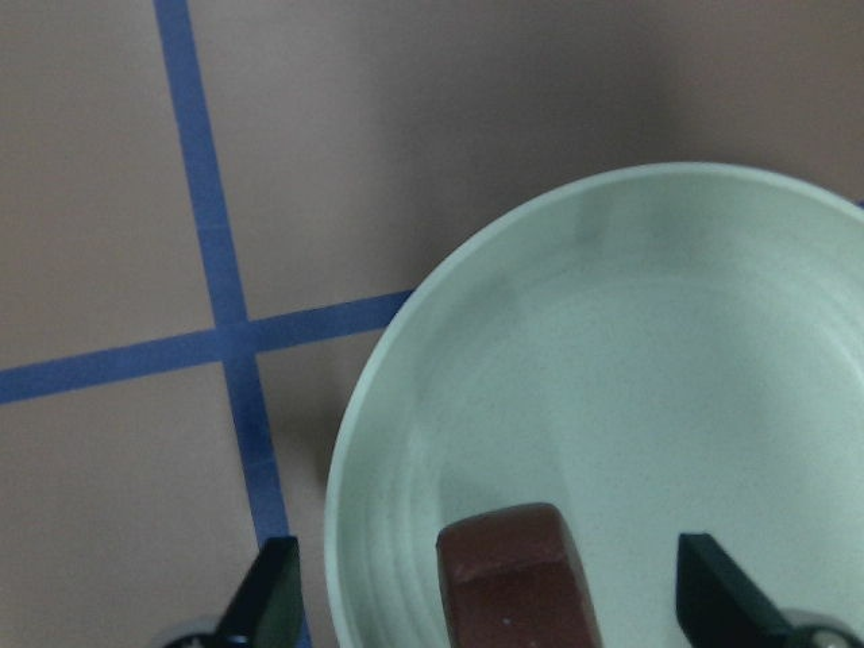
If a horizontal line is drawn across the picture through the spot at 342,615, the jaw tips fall above it.
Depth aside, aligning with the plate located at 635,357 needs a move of 1.9 inches right and 1.8 inches up.
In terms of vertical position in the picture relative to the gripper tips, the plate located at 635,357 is further up.
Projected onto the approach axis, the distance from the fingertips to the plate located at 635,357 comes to 1.3 inches.
